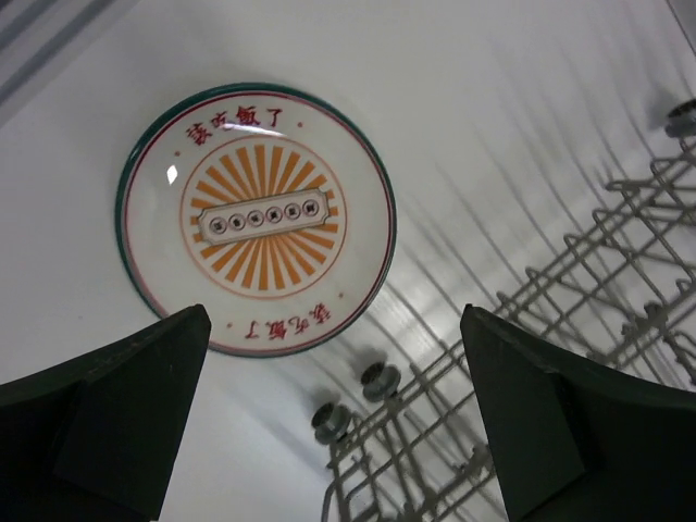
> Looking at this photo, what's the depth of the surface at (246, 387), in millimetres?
Around 350 millimetres.
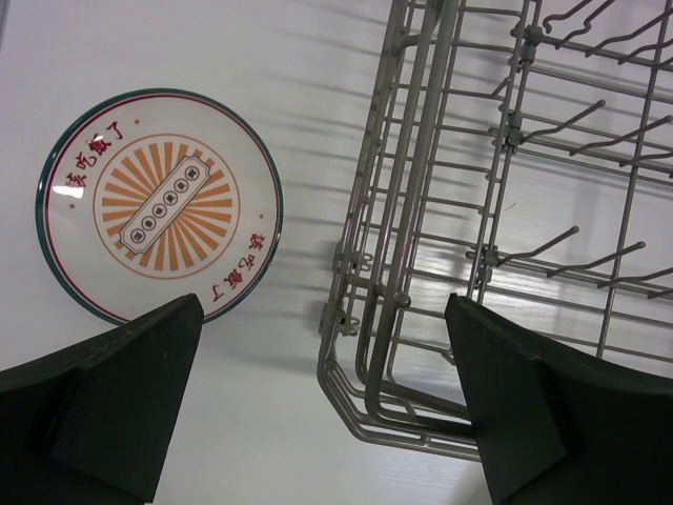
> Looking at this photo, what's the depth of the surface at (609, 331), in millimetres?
Around 363 millimetres.
